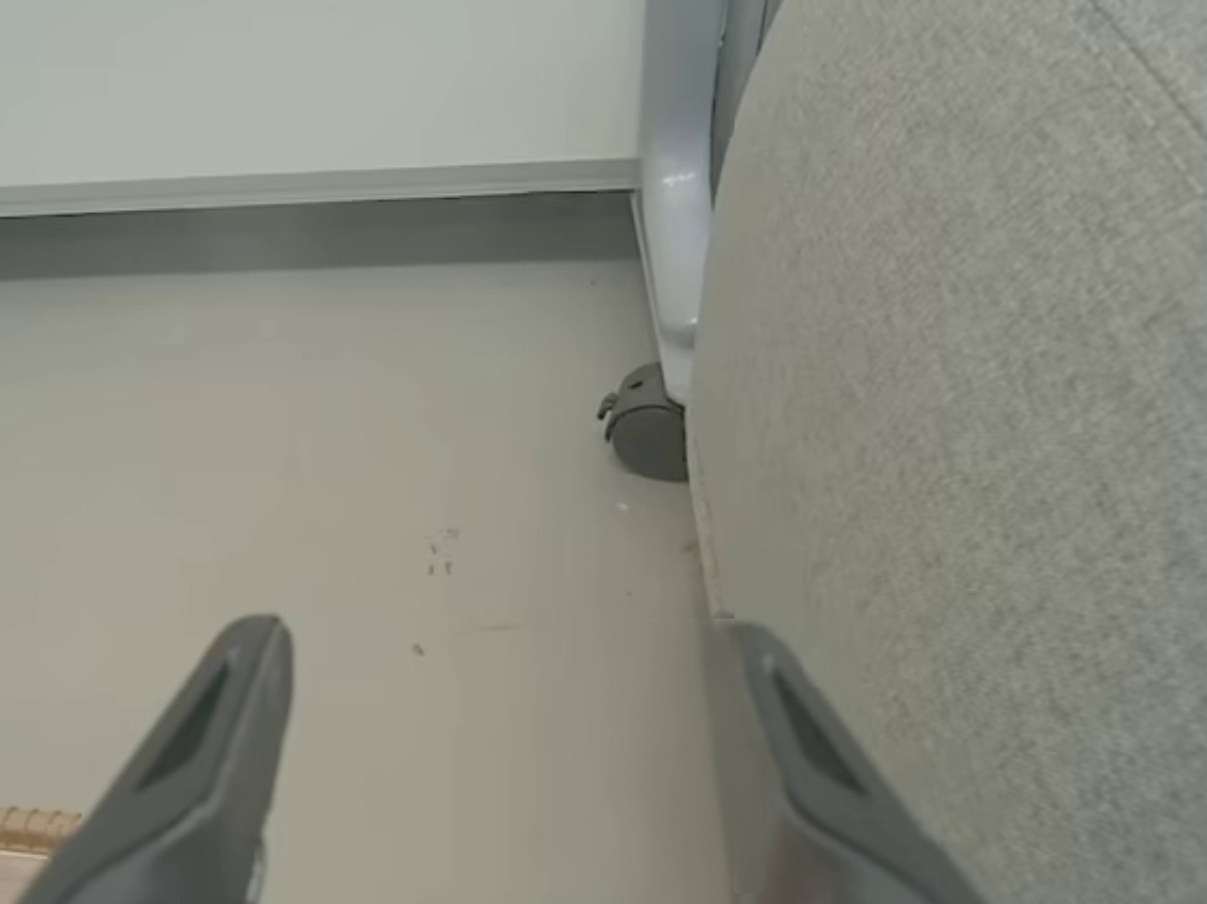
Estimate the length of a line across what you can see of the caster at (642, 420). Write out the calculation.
True size ≈ 5.9 cm
Edge pixels: (621, 384), (677, 481)
Size in pixels = √((677 - 621)² + (481 - 384)²) = 112 px
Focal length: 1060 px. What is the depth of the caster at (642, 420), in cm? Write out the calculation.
Distance = focal length · true size / size in pixels = 1060 · 5.9 / 112 = 55.8 cm
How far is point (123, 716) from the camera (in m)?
0.493
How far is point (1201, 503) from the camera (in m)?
0.135
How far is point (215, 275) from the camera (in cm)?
71.2
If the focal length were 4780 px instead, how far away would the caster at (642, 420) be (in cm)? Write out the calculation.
Distance = focal length · true size / size in pixels = 4780 · 5.9 / 112 = 251.8 cm
